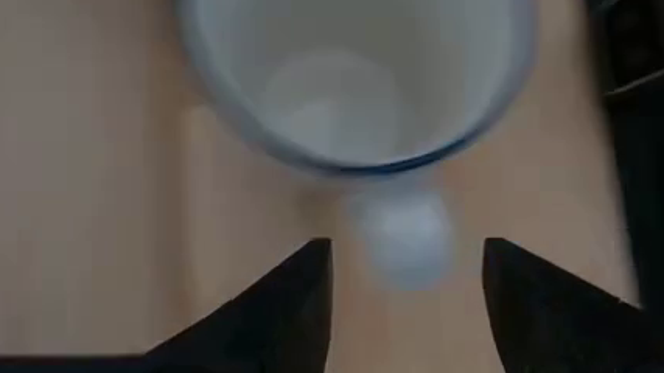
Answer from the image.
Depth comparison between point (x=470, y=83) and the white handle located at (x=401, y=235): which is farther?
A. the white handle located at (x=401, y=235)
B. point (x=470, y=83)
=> A
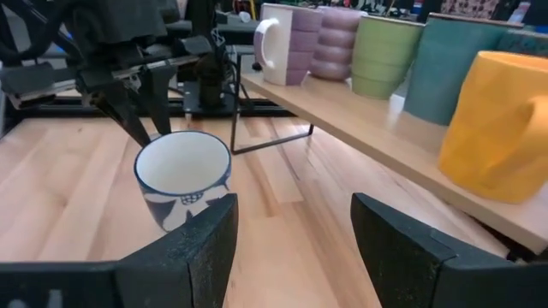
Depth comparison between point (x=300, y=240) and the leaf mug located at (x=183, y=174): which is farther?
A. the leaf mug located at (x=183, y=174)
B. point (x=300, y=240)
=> B
